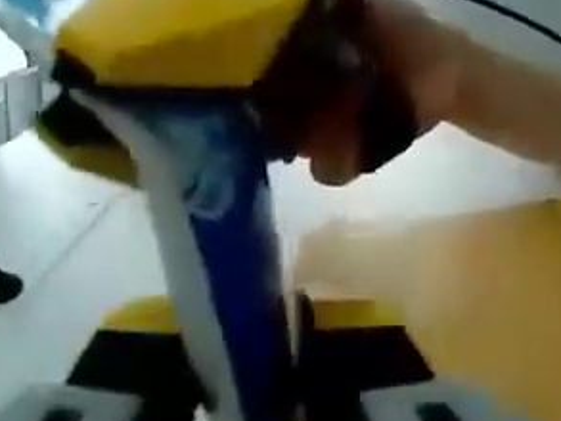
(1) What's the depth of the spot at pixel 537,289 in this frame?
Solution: 7.2 in
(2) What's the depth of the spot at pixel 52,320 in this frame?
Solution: 11.1 in
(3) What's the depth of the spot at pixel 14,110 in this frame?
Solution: 67.7 in
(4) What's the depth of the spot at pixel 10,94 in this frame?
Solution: 65.5 in
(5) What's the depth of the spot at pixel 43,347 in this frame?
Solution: 10.0 in
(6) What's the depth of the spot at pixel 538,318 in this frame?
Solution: 6.7 in
